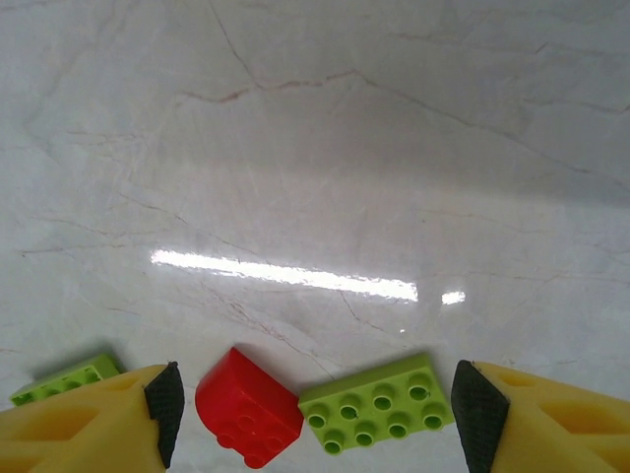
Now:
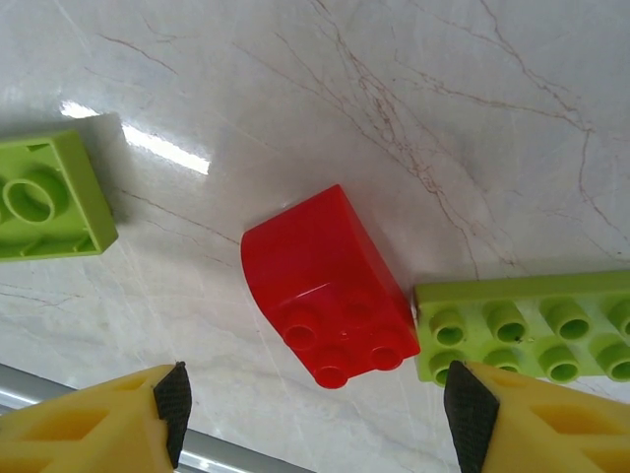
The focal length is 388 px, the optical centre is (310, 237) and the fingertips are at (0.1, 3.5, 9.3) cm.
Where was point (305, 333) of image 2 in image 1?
[228, 438]
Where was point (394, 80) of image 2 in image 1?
[234, 294]
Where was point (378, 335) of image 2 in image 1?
[268, 432]
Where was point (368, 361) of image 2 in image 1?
[269, 448]
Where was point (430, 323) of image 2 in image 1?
[305, 416]
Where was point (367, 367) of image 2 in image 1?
[269, 452]
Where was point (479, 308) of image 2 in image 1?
[337, 399]
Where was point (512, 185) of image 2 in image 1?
[320, 326]
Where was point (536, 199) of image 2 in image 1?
[337, 329]
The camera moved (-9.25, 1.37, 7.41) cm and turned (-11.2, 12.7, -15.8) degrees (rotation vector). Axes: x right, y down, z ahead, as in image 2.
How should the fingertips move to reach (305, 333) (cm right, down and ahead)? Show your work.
Same point in image 1: (228, 438)
Lens distortion: small
Without the rotation = (228, 438) rotated by (11.2, -12.7, 15.8) degrees = (99, 322)
Disparity in x = 99 − 305 = -206 px
Pixels from centre = 99 − 310 = -211 px
Depth = (focal length × move right − pixels from centre × move ahead) ÷ disparity = (388 × (-9.25) − (-211) × 7.41) ÷ (-206) = (-3589 − (-1563.51)) ÷ (-206) = -2025.49 ÷ (-206) = 9.8 cm
Right of the camera = (x − centre x) × depth ÷ focal length = (305 − 310) × 9.8 ÷ 388 = -0.1 cm
Down from the camera = (y − centre y) × depth ÷ focal length = (333 − 237) × 9.8 ÷ 388 = 2.4 cm
From the fingertips = (right, down, depth) − fingertips = (-0.1, 2.4, 9.8) − (0.1, 3.5, 9.3) = (-0.2, -1.1, 0.5) cm
Would closing now pinch that exact spot? maybe
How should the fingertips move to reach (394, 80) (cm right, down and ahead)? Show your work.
Same point in image 1: (234, 294)
Lens distortion: small
Without the rotation = (234, 294) rotated by (11.2, -12.7, 15.8) degrees = (137, 183)
Disparity in x = 137 − 394 = -257 px
Pixels from centre = 137 − 310 = -173 px
Depth = (focal length × move right − pixels from centre × move ahead) ÷ disparity = (388 × (-9.25) − (-173) × 7.41) ÷ (-257) = (-3589 − (-1281.93)) ÷ (-257) = -2307.07 ÷ (-257) = 9.0 cm
Right of the camera = (x − centre x) × depth ÷ focal length = (394 − 310) × 9.0 ÷ 388 = 1.9 cm
Down from the camera = (y − centre y) × depth ÷ focal length = (80 − 237) × 9.0 ÷ 388 = -3.6 cm
From the fingertips = (right, down, depth) − fingertips = (1.9, -3.6, 9.0) − (0.1, 3.5, 9.3) = (1.8, -7.1, -0.3) cm
Would closing now pinch that exact spot? no
